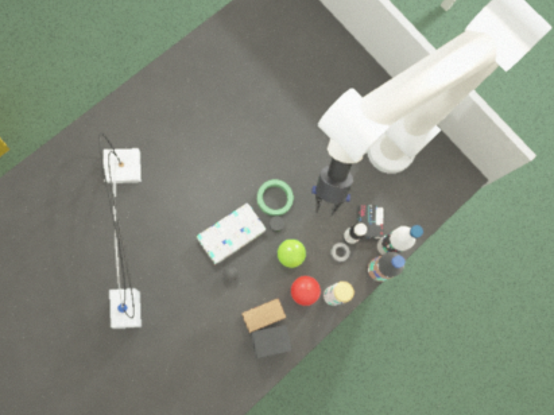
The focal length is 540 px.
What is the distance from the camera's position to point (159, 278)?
4.840ft

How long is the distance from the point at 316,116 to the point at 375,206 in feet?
1.06

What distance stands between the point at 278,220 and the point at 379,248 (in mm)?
303

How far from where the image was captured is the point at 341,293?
139.0 centimetres

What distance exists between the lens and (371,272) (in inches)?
59.50

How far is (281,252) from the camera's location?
4.842 ft

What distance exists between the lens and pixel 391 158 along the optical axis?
5.207 feet

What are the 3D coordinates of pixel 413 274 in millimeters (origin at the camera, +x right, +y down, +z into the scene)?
(619, 304, 2454)

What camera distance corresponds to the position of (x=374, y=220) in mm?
1559

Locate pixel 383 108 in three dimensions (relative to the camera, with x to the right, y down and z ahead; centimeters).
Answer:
(21.9, -20.3, 114.2)

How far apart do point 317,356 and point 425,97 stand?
1.48 m

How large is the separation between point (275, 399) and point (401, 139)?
4.327 ft

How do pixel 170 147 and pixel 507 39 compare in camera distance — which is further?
pixel 170 147

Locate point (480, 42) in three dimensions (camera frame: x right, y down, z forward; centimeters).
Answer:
(39.0, -31.5, 107.4)

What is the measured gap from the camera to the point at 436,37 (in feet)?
9.04

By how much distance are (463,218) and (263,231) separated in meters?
1.38

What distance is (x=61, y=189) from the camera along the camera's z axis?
59.11 inches

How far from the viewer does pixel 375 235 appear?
1.55 m

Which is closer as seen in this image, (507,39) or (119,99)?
(507,39)

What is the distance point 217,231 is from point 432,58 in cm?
70.1
